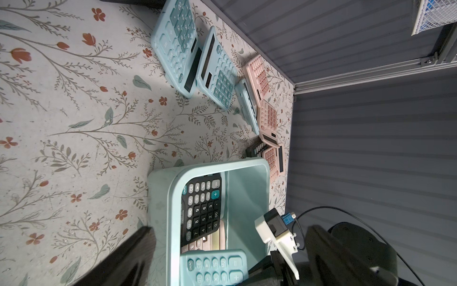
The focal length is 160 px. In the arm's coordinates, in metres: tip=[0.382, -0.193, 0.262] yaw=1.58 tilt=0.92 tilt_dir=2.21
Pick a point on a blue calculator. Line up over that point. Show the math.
Blue calculator: pixel (175, 45)
Spot straight below the gripper: (119, 177)
Error right in the picture: about 0.059 m
Error up in the picture: about 0.202 m
Picture right, in the arm's axes = (cos(yaw), sin(yaw)) = (cos(1.58), sin(1.58)) = (-0.009, 1.000)
Picture up, in the arm's axes = (-sin(yaw), cos(yaw)) = (-1.000, -0.009)
Move = error right * picture right + error up * picture up = 0.059 * (-0.009, 1.000) + 0.202 * (-1.000, -0.009) = (-0.203, 0.057) m
Goal = tip + move = (0.382, -0.193) + (-0.203, 0.057) = (0.179, -0.136) m
Length of the move = sqrt((-0.203)^2 + 0.057^2) = 0.211 m
Already lined up (within 0.02 m)? 0.211 >= 0.02, so no
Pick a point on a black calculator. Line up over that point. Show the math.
Black calculator: pixel (200, 198)
Spot straight below the gripper: (119, 177)
Error right in the picture: about 0.126 m
Error up in the picture: about -0.048 m
Picture right, in the arm's axes = (cos(yaw), sin(yaw)) = (cos(1.58), sin(1.58)) = (-0.009, 1.000)
Picture up, in the arm's axes = (-sin(yaw), cos(yaw)) = (-1.000, -0.009)
Move = error right * picture right + error up * picture up = 0.126 * (-0.009, 1.000) + (-0.048) * (-1.000, -0.009) = (0.047, 0.126) m
Goal = tip + move = (0.382, -0.193) + (0.047, 0.126) = (0.429, -0.067) m
Length of the move = sqrt(0.047^2 + 0.126^2) = 0.134 m
Already lined up (within 0.02 m)? 0.134 >= 0.02, so no
